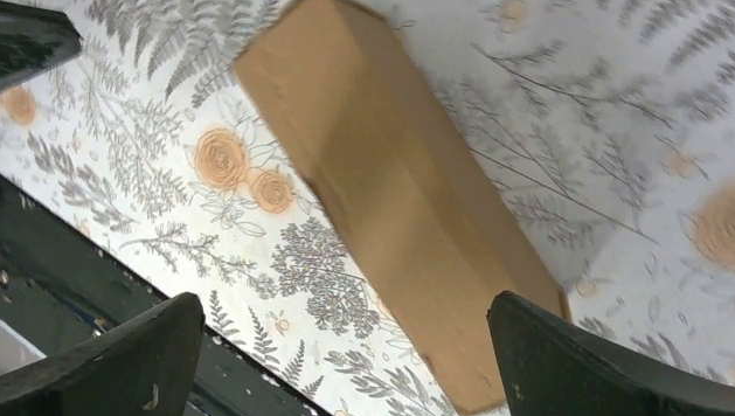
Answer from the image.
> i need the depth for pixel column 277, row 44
Its depth is about 20.3 centimetres.
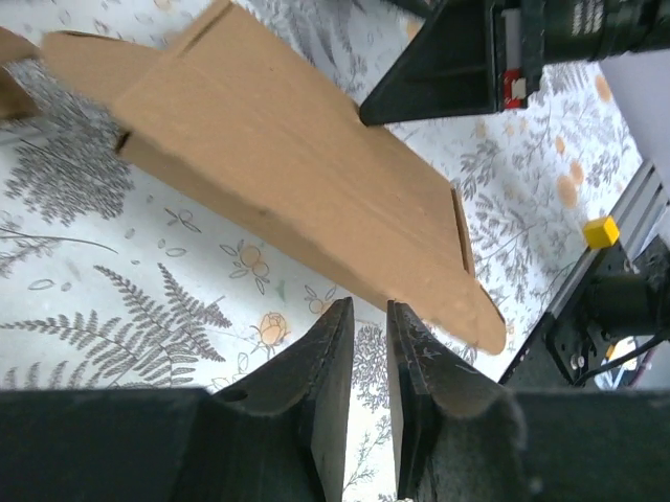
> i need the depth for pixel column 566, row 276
Its depth is about 44.3 centimetres.
